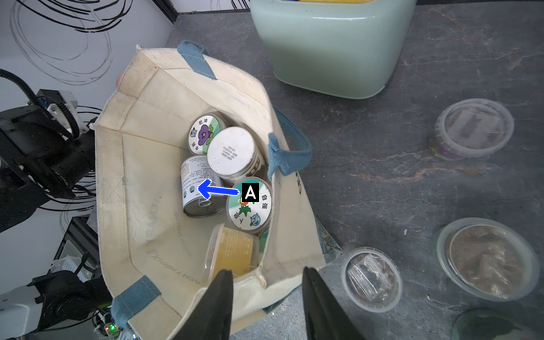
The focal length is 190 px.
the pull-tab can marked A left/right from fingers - Left by 11.1 cm
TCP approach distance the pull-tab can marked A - 20.0 cm
